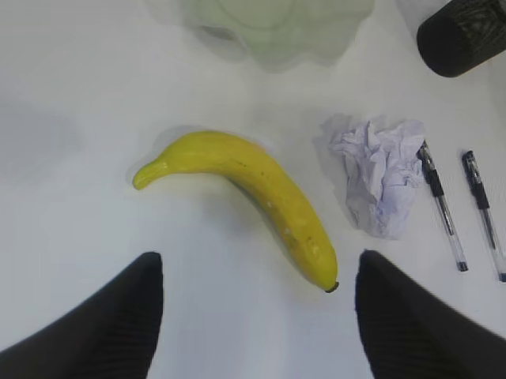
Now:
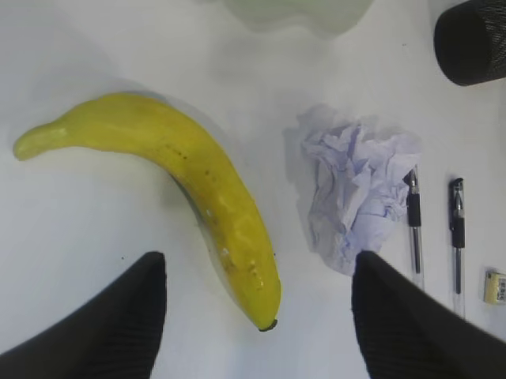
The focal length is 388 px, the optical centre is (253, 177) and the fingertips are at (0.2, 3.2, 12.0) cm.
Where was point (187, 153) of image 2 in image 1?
[246, 162]
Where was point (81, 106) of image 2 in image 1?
[172, 145]
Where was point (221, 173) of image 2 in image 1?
[272, 172]
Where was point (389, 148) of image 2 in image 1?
[397, 134]
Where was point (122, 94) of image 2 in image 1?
[195, 132]
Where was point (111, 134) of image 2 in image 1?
[194, 159]
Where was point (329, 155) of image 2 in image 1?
[350, 148]
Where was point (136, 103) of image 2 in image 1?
[206, 135]
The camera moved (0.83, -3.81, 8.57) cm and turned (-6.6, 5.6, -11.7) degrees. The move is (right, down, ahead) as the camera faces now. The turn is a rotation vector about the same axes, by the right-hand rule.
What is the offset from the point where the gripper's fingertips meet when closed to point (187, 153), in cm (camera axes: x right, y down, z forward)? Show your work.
In image 1: (246, 162)
Lens distortion: small
Without the rotation = (246, 162) rotated by (6.6, -5.6, 11.7) degrees = (216, 112)
Disparity in y = 112 - 153 = -41 px
Pixels from centre = 112 - 177 = -65 px
Depth = (focal length * move down - pixels from centre * move ahead) / disparity = (388 * (-3.81) - (-65) * 8.57) / (-41) = (-1478.28 - (-557.05)) / (-41) = -921.23 / (-41) = 22.5 cm
Right of the camera = (x - centre x) * depth / focal length = (187 - 253) * 22.5 / 388 = -3.8 cm
Down from the camera = (y - centre y) * depth / focal length = (153 - 177) * 22.5 / 388 = -1.4 cm
Offset = (right, down, depth) - fingertips = (-3.8, -1.4, 22.5) - (0.2, 3.2, 12.0) = (-4.0, -4.6, 10.5) cm
Between the fingers? no
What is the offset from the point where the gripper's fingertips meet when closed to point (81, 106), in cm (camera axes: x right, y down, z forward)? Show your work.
In image 1: (172, 145)
Lens distortion: small
Without the rotation = (172, 145) rotated by (6.6, -5.6, 11.7) degrees = (143, 78)
Disparity in x = 143 - 81 = 62 px
Pixels from centre = 143 - 253 = -110 px
Depth = (focal length * move right - pixels from centre * move ahead) / disparity = (388 * 0.83 - (-110) * 8.57) / 62 = (322.04 - (-942.7)) / 62 = 1264.74 / 62 = 20.4 cm
Right of the camera = (x - centre x) * depth / focal length = (81 - 253) * 20.4 / 388 = -9.0 cm
Down from the camera = (y - centre y) * depth / focal length = (106 - 177) * 20.4 / 388 = -3.7 cm
Offset = (right, down, depth) - fingertips = (-9.0, -3.7, 20.4) - (0.2, 3.2, 12.0) = (-9.2, -6.9, 8.4) cm
Between the fingers? no
